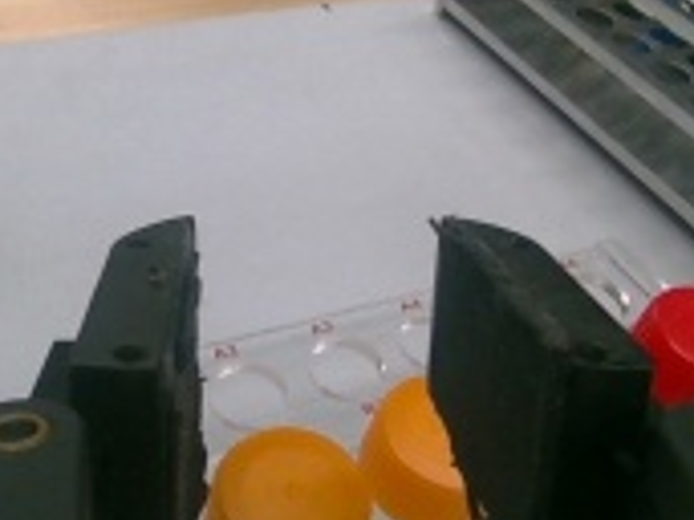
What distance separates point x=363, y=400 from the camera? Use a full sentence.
Point x=363, y=400 is at a depth of 7.5 in.
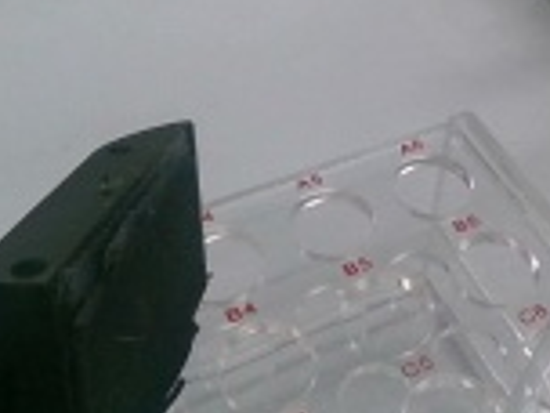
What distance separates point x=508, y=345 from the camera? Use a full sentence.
Point x=508, y=345 is at a depth of 5.5 in.
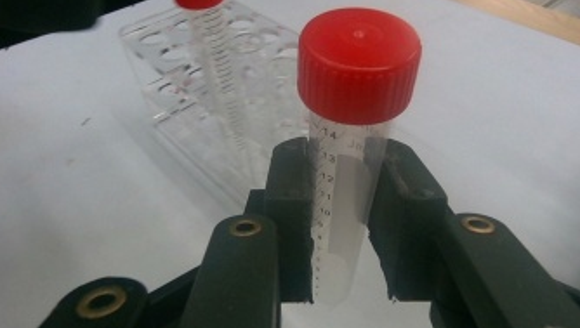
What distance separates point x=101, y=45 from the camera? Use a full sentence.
Point x=101, y=45 is at a depth of 14.3 in.
